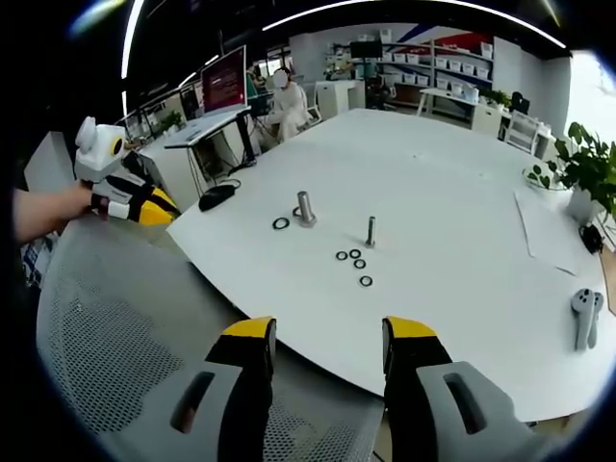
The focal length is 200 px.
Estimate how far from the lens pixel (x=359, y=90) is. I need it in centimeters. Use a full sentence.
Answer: Relative to the camera, pixel (x=359, y=90) sits at a depth of 349.8 centimeters.
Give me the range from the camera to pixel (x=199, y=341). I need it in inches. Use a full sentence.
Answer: From where the picture was taken, pixel (x=199, y=341) is about 9.5 inches away.
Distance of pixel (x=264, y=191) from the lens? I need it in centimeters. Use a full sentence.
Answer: The camera is separated from pixel (x=264, y=191) by 49.9 centimeters.
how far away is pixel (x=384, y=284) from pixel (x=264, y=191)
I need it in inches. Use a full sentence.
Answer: The Euclidean distance from pixel (x=264, y=191) to pixel (x=384, y=284) measures 14.6 inches.
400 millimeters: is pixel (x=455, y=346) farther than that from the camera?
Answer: no
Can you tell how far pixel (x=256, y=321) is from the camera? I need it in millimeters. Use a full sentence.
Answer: Pixel (x=256, y=321) lies at roughly 95 millimeters from the camera.
